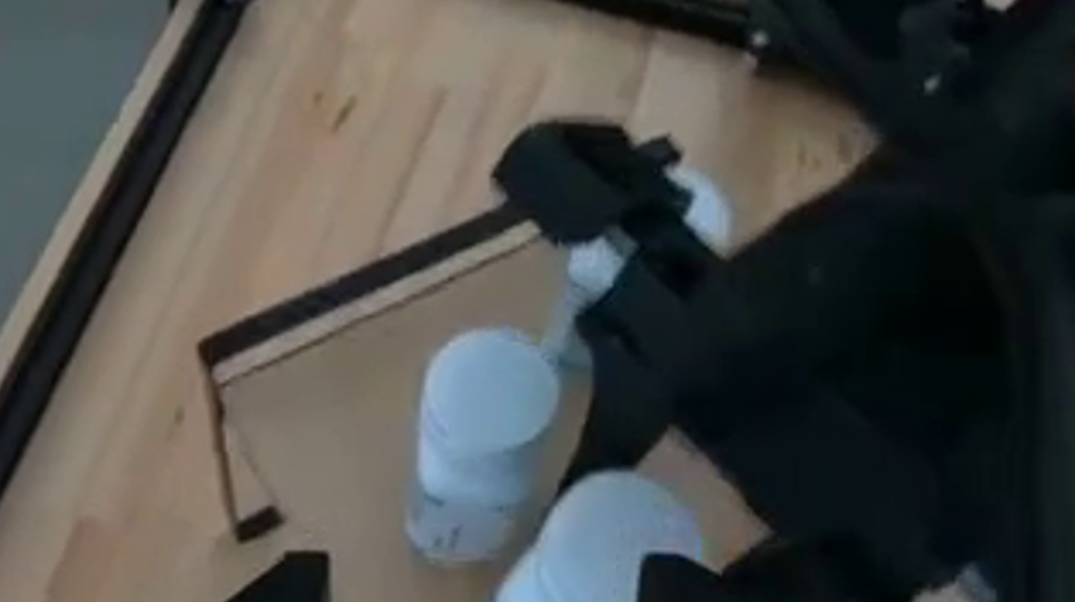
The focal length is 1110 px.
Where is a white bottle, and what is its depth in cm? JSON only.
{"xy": [487, 405], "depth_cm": 31.4}
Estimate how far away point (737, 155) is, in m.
0.658
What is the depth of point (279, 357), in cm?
40.4
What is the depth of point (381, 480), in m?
0.389
